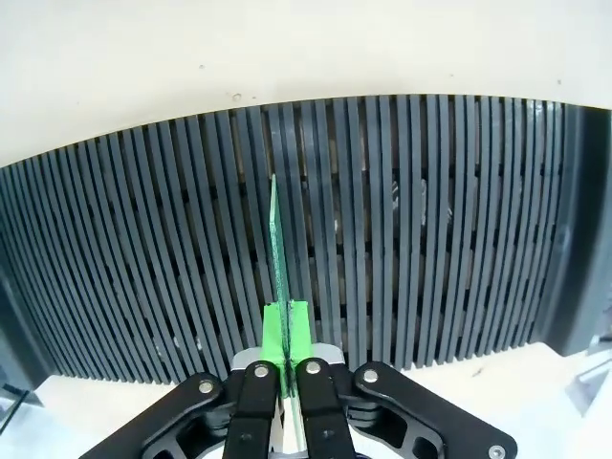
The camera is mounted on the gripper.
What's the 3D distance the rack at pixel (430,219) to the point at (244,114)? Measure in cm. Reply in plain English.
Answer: About 11.1 centimetres, straight-line.
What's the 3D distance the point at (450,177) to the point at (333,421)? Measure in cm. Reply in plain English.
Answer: About 14.2 centimetres, straight-line.
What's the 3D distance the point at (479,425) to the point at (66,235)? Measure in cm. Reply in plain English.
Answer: About 23.1 centimetres, straight-line.
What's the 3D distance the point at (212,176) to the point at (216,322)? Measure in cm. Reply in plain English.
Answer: About 9.2 centimetres, straight-line.
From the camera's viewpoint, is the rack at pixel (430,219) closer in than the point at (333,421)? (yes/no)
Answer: No.
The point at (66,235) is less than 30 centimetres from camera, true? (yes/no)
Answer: Yes.
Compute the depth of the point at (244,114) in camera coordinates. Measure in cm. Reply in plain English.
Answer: Maybe 15.9 centimetres.
